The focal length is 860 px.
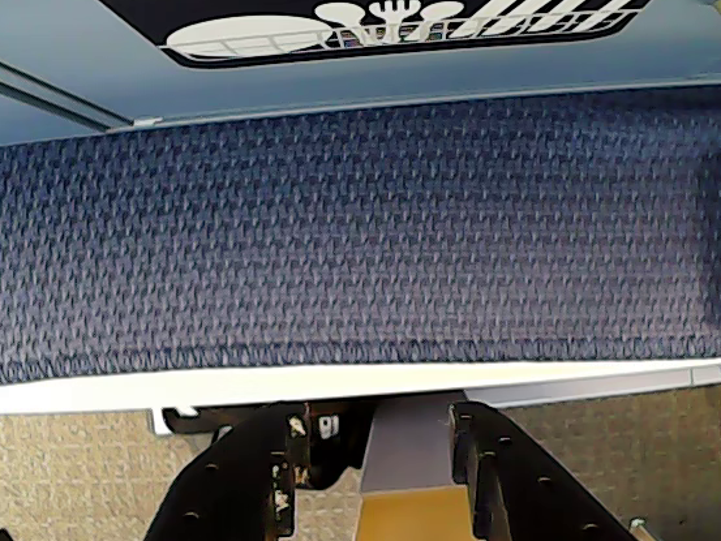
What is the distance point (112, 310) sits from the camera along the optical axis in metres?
0.27

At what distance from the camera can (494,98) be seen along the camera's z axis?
10.23 inches

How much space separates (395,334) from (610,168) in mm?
84

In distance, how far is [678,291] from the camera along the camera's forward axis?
0.26 m

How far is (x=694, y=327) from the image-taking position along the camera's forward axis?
266 millimetres

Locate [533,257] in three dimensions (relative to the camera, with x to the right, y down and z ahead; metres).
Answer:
(0.054, -0.004, 0.263)

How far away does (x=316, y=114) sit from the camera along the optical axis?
26.1cm

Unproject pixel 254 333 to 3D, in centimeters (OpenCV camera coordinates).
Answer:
(-3.3, 1.9, 26.7)

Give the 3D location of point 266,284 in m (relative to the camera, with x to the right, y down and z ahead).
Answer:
(-0.029, 0.004, 0.265)

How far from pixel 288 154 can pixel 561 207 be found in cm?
8.5

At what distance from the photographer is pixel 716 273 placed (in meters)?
0.26

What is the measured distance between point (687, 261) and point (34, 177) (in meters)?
0.21

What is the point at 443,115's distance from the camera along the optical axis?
0.26 meters

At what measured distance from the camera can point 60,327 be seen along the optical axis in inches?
10.59

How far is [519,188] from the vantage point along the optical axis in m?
0.26

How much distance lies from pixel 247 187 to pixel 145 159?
33 mm

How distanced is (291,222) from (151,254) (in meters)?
0.04

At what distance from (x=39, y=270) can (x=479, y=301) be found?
0.14 m
